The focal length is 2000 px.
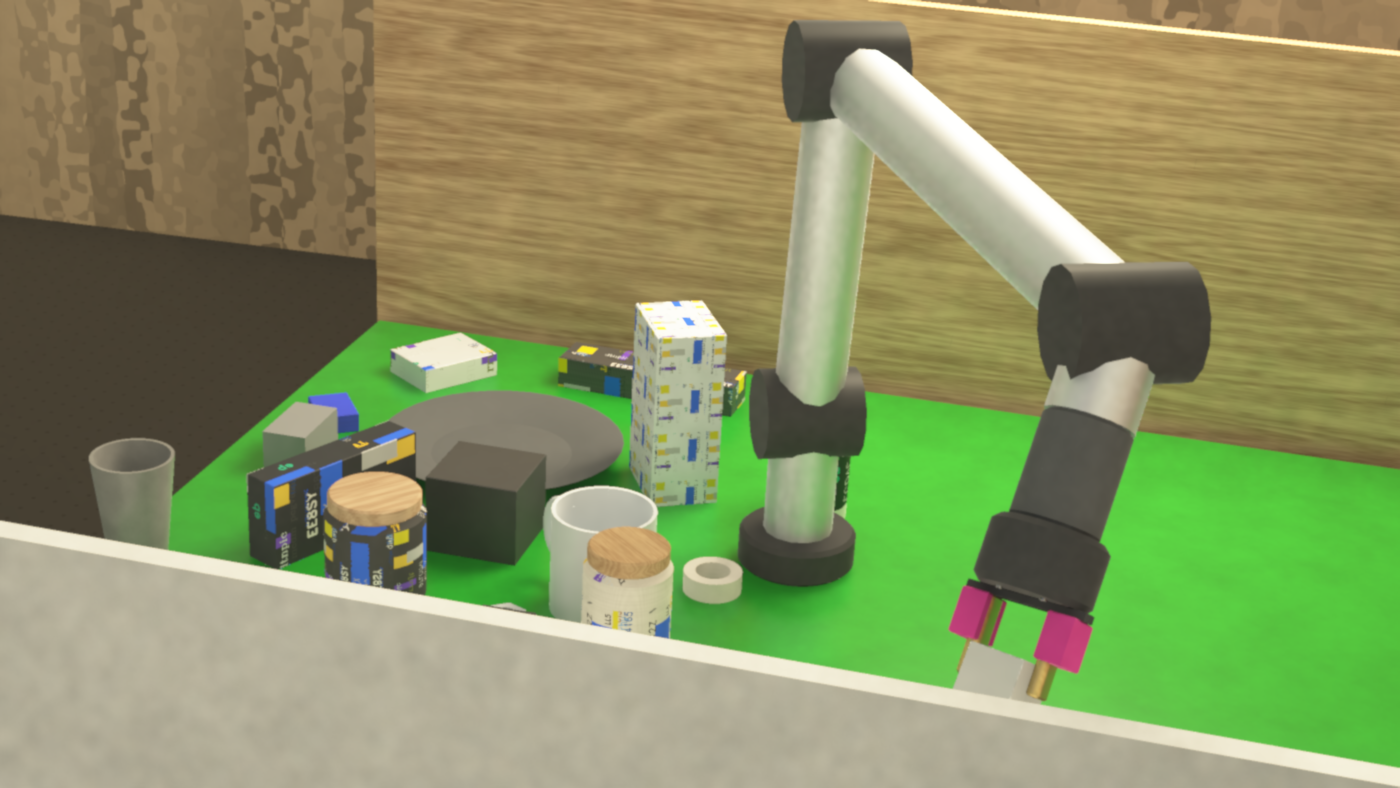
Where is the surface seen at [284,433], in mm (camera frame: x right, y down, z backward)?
(-408, 39, -1970)

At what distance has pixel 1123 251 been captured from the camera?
214.0 cm

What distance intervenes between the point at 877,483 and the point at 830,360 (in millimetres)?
314

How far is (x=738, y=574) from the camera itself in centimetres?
179.8

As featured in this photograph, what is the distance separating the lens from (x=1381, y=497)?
206.3 cm

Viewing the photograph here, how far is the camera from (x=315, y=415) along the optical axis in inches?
79.28

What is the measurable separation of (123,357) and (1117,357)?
10.531 feet

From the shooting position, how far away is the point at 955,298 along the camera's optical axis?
7.241ft

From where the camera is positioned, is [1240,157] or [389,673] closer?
[389,673]

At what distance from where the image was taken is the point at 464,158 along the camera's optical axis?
2.294 metres

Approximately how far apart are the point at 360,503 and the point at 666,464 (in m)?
0.350

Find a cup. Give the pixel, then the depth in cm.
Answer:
(134, 490), 174.8 cm

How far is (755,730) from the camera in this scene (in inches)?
48.96

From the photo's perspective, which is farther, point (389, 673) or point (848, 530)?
point (848, 530)

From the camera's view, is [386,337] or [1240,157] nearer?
[1240,157]

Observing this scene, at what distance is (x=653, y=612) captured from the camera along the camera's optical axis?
162.1 cm

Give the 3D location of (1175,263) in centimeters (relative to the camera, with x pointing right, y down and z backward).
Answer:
(31.8, -8.7, -133.9)

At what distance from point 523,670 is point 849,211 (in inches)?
22.64

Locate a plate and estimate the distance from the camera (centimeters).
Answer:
(516, 426), 210.6 centimeters
